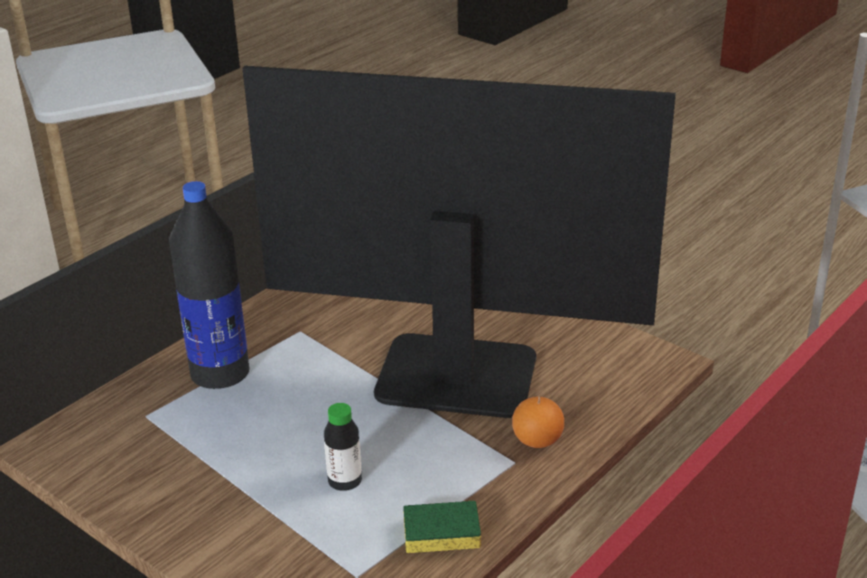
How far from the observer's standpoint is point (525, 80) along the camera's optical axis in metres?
4.21

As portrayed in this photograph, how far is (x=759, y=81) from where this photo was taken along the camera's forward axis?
416.6 cm

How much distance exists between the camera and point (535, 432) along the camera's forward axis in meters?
1.67

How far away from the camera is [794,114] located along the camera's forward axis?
155.69 inches

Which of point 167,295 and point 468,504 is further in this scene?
point 167,295

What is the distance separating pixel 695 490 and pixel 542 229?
500 mm

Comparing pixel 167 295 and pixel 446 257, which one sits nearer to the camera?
pixel 446 257

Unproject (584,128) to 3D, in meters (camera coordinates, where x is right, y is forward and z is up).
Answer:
(0.191, 1.582, 0.202)

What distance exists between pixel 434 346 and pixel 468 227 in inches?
8.14

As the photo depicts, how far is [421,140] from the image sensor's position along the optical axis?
1.64 metres

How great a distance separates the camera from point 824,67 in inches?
167.51

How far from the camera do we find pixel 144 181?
3.66 metres

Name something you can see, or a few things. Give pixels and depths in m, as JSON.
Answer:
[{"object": "sponge", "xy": [442, 526], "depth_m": 1.545}, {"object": "monitor", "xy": [461, 211], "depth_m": 1.684}]

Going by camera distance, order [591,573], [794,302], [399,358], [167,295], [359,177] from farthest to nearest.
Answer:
[794,302], [167,295], [399,358], [359,177], [591,573]

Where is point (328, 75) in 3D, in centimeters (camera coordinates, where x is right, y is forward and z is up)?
(-13.5, 161.3, 27.4)

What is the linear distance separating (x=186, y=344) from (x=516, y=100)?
1.987 ft

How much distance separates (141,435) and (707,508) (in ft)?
2.67

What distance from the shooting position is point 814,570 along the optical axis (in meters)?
1.79
